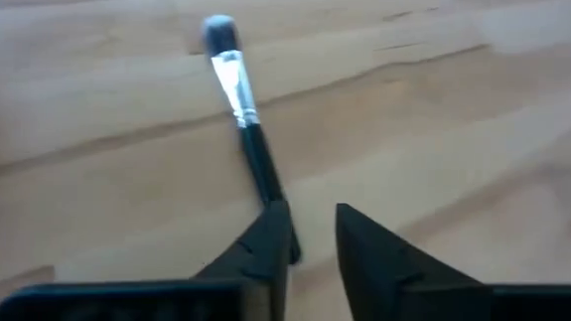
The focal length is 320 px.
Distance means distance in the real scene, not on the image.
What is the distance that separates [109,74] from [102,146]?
3.9 centimetres

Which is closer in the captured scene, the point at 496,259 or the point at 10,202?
the point at 10,202

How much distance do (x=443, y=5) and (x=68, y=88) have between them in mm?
267

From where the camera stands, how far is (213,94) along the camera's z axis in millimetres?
172

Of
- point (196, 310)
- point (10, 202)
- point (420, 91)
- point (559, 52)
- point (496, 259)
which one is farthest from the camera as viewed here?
point (559, 52)

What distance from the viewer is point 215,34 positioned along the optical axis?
0.183 meters

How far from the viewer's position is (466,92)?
231mm

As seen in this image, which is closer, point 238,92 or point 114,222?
point 114,222

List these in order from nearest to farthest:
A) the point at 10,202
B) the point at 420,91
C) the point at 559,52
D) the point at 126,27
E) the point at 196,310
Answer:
1. the point at 196,310
2. the point at 10,202
3. the point at 126,27
4. the point at 420,91
5. the point at 559,52

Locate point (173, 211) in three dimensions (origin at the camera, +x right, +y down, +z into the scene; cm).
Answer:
(-5.2, 2.3, 14.9)

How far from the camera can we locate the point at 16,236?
129mm

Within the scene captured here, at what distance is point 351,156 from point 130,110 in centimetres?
12.0

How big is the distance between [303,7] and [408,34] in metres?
0.081

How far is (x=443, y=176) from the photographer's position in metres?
0.201

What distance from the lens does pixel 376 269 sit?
0.067 m

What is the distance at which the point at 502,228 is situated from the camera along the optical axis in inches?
7.95

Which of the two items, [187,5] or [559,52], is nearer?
[187,5]

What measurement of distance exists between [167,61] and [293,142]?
0.081 m

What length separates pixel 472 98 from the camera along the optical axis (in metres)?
0.230

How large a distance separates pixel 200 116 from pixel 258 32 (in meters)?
0.069

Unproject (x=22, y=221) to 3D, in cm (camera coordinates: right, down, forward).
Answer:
(-10.8, 2.5, 13.1)

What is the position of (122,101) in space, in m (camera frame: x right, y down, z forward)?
(-0.080, -0.029, 0.158)

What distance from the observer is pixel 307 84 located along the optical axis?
194mm
